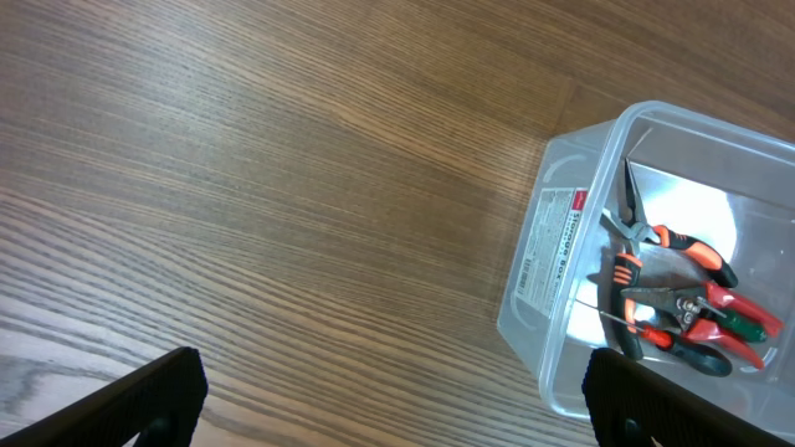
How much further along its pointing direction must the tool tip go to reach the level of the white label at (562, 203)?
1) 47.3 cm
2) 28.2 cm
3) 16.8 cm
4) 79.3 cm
3) 16.8 cm
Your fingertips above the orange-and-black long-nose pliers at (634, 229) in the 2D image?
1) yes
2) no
2) no
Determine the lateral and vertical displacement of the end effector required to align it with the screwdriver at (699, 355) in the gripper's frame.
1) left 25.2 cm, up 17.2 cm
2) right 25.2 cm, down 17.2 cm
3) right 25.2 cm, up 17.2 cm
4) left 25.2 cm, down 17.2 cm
2) right 25.2 cm, down 17.2 cm
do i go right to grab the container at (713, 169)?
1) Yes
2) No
1) Yes
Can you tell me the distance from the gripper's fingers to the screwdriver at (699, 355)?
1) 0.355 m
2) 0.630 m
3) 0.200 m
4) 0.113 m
1) 0.355 m
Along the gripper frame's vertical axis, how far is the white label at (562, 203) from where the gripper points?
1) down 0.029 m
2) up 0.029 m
1) down 0.029 m
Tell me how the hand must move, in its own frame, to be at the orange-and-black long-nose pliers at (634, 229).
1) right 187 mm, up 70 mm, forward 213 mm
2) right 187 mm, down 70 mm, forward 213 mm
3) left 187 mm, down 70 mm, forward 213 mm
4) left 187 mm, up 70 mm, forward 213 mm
2) right 187 mm, down 70 mm, forward 213 mm
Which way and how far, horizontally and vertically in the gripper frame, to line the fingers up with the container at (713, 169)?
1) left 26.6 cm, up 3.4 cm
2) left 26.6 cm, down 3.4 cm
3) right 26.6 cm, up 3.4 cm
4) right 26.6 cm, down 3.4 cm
4) right 26.6 cm, down 3.4 cm
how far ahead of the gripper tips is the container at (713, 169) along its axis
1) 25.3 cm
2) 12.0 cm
1) 25.3 cm
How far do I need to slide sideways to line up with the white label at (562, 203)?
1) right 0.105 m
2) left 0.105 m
1) right 0.105 m
